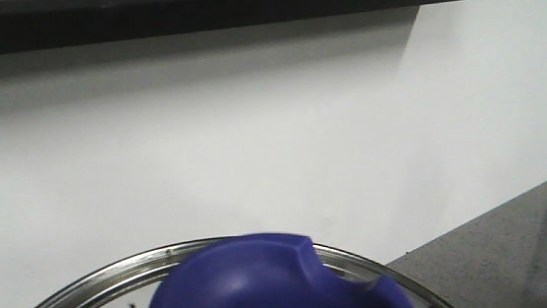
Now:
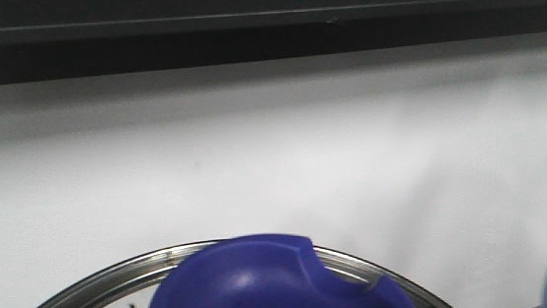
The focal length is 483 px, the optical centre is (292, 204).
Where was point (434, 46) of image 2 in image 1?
[245, 31]
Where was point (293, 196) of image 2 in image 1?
[116, 195]
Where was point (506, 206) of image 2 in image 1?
[338, 181]
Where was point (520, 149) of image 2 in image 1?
[343, 126]
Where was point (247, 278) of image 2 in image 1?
moved
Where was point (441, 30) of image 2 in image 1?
[236, 15]
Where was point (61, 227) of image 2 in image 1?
out of view
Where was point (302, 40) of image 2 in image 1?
[80, 27]
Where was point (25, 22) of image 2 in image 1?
out of view
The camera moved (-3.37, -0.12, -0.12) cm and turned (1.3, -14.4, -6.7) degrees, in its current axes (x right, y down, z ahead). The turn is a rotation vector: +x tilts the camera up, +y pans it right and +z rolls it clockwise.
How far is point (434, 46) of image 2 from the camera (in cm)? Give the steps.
Same point in image 1: (245, 31)
Lens distortion: small
Corrected for the turn = (245, 31) rotated by (-1.3, 14.4, 6.7) degrees = (387, 44)
Disparity in x = 387 - 434 = -47 px
Pixels from centre = 387 - 292 = 95 px
Depth = (focal length × move right - pixels from centre × move ahead) / disparity = (483 × (-3.37) - 95 × (-0.12)) / (-47) = (-1627.71 - (-11.4)) / (-47) = -1616.31 / (-47) = 34.4 cm
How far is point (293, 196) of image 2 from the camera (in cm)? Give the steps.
Same point in image 1: (116, 195)
Lens distortion: small
Corrected for the turn = (116, 195) rotated by (-1.3, 14.4, 6.7) degrees = (246, 194)
Disparity in x = 246 - 293 = -47 px
Pixels from centre = 246 - 292 = -46 px
Depth = (focal length × move right - pixels from centre × move ahead) / disparity = (483 × (-3.37) - (-46) × (-0.12)) / (-47) = (-1627.71 - 5.52) / (-47) = -1633.23 / (-47) = 34.7 cm
